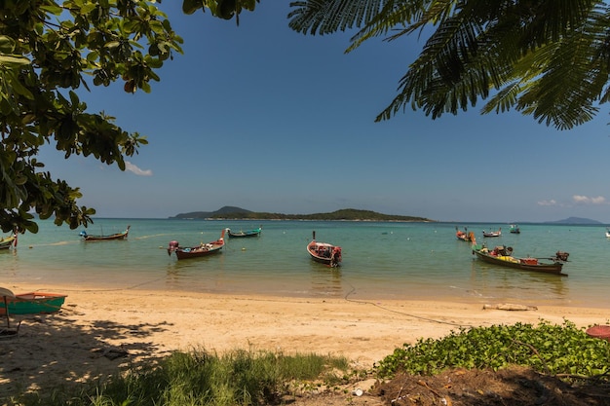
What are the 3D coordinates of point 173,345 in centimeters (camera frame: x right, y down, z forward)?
(-285, 309, 737)

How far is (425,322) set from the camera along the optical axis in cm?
1033

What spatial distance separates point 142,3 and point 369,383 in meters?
5.21

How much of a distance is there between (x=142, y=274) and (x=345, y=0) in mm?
22650

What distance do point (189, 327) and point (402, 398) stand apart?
22.5 feet

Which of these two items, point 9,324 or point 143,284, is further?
point 143,284

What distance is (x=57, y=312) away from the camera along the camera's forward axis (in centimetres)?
984

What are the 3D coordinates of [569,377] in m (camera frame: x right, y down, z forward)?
(2.96, 1.95, 3.79)

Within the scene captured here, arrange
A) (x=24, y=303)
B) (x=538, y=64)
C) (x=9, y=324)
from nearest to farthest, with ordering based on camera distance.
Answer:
(x=538, y=64) → (x=9, y=324) → (x=24, y=303)

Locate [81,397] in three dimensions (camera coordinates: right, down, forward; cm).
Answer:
(-237, 206, 359)

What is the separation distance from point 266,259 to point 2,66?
29.1 m

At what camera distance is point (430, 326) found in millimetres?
9609

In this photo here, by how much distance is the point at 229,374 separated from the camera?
440 centimetres

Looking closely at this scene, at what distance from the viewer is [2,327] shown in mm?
7754

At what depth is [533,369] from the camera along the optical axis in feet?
13.0

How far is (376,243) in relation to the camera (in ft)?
163

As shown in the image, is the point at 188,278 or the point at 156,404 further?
the point at 188,278

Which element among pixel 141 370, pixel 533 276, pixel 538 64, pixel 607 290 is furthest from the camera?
pixel 533 276

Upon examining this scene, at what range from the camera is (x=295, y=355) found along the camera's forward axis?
5863 millimetres

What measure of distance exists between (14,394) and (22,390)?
5.1 inches

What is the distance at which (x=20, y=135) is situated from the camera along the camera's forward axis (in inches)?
128

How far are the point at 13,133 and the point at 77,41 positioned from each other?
1164 millimetres

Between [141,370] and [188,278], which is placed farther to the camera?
[188,278]
